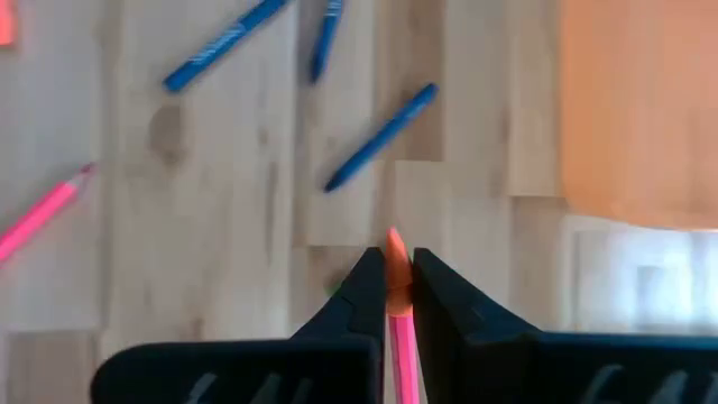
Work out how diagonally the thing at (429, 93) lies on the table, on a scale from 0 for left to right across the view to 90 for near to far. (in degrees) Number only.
45
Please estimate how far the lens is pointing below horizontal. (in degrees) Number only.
80
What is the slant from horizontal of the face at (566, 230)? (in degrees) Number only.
0
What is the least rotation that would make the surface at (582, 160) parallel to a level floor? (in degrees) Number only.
0
